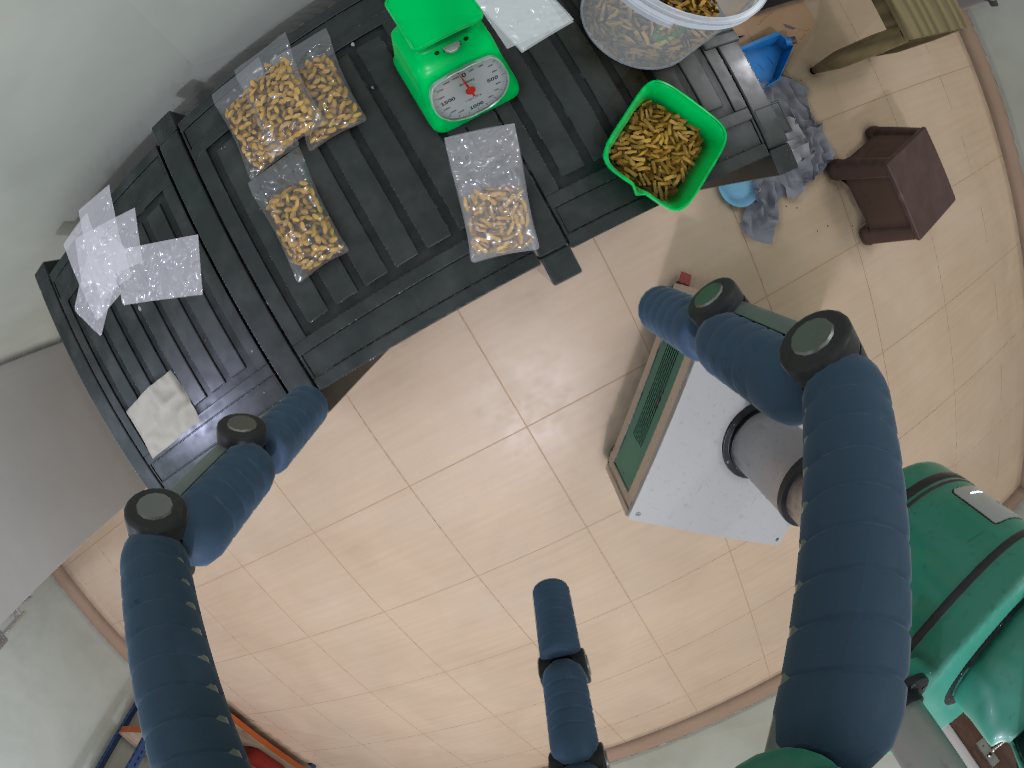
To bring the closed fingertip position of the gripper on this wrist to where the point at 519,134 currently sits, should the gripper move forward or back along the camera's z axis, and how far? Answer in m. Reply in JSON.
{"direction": "forward", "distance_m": 0.356}

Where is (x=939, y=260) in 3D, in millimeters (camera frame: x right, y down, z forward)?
(1546, -447, 1163)

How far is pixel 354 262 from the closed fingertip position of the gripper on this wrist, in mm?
479

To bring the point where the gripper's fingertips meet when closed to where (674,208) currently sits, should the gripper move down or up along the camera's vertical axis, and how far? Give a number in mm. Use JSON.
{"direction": "up", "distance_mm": 229}

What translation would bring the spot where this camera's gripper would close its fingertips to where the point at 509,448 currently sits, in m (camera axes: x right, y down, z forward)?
(-0.005, 0.159, 1.160)

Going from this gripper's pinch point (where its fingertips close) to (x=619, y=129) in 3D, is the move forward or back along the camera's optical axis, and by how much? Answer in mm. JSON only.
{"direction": "forward", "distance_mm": 316}

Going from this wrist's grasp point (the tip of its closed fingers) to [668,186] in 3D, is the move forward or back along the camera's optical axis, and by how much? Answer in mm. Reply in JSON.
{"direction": "forward", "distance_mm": 370}

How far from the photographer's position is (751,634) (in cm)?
162.8

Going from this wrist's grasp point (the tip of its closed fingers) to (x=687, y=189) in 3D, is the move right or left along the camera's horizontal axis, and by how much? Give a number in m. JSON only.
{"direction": "right", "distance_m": 0.217}

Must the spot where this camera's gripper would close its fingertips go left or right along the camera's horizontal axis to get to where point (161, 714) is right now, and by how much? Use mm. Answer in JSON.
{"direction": "left", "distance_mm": 47}

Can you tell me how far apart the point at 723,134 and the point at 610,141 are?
14.7 centimetres

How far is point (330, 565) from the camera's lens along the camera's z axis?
144.9 centimetres

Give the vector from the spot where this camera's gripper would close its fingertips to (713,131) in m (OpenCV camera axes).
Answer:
(0.251, -0.336, 0.323)

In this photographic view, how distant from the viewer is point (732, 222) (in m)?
1.142

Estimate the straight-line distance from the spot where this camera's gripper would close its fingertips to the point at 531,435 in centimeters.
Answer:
115.8

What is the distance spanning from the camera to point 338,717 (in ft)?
5.745

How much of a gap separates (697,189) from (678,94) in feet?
0.398

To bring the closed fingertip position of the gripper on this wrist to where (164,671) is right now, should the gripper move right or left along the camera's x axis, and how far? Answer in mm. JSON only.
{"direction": "left", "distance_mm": 50}

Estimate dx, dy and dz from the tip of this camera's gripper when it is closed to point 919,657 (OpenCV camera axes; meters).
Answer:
(0.427, 0.262, 0.134)
